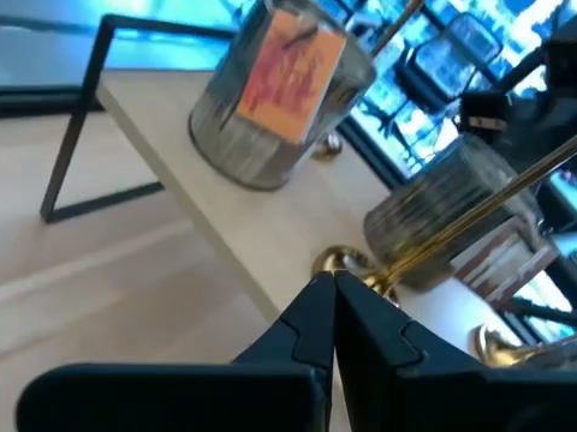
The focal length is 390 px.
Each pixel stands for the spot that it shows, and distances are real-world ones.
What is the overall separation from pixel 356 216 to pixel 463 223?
11.3cm

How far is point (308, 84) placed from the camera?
18.7 centimetres

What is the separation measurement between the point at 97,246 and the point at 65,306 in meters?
0.058

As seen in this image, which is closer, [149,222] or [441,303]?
[441,303]

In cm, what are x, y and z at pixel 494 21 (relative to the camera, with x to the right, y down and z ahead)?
(150.8, -142.8, 281.1)

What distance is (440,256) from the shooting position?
25.8 cm

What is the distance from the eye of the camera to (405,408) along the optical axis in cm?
5.2

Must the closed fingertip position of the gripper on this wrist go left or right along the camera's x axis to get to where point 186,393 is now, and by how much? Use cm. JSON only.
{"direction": "left", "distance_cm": 2.1}

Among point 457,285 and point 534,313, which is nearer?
point 457,285

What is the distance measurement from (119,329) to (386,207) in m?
0.221

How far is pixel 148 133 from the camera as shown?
22.5 centimetres

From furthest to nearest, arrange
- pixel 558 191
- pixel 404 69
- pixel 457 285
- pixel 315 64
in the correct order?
pixel 404 69
pixel 558 191
pixel 457 285
pixel 315 64

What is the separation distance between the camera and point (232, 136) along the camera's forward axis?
0.735ft

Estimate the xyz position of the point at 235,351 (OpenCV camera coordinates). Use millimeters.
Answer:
(-47, 118, 339)

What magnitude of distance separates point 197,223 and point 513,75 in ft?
3.491

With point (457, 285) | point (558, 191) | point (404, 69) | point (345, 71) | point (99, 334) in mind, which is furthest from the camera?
point (404, 69)

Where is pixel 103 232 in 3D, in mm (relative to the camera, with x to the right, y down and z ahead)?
(-158, 14, 335)

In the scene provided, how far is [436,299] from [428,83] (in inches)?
118.34

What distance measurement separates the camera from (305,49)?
0.182m

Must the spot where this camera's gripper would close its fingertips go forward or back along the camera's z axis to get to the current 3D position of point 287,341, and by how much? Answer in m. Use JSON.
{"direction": "back", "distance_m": 0.044}

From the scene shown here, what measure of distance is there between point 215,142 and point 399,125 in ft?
10.223

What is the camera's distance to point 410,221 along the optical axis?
0.861 feet

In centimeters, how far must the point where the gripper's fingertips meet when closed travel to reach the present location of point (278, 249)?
12.0

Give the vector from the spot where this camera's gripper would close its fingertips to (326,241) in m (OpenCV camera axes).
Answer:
(0.014, -0.003, 0.150)

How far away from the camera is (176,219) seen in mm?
389

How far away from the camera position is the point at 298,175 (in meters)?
0.290
